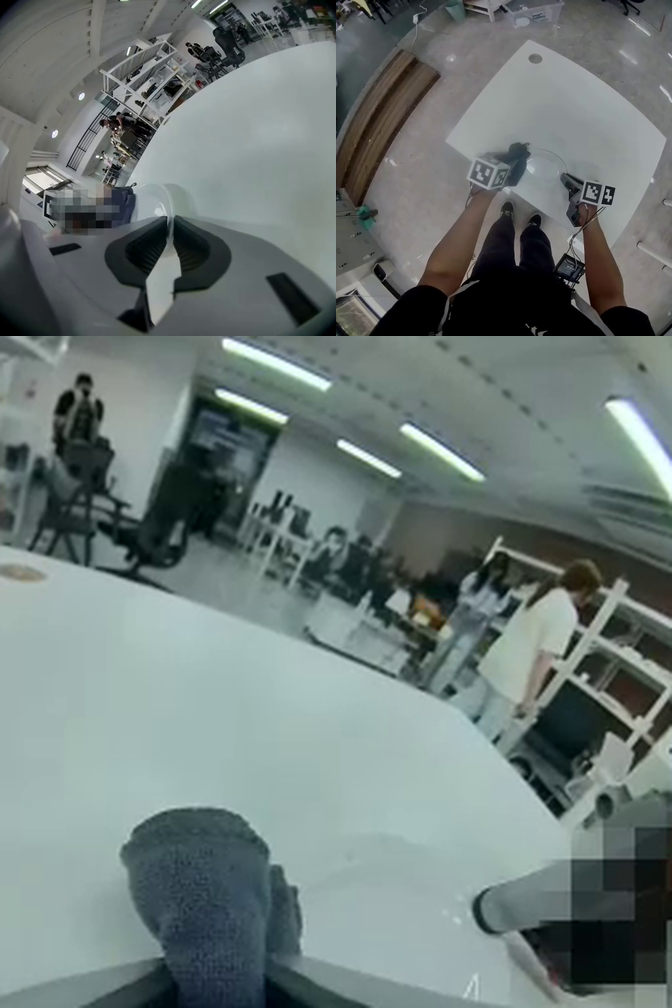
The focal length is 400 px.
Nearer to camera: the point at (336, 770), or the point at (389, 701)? The point at (336, 770).
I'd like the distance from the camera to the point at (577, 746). 3.541 metres.
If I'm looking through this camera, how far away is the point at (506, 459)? 5.157 metres.
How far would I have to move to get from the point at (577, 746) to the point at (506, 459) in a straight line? 3.644 metres.
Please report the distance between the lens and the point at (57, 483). 2.493 metres.
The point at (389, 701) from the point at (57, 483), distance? 3.189 metres.
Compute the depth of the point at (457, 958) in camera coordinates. 0.228 metres.
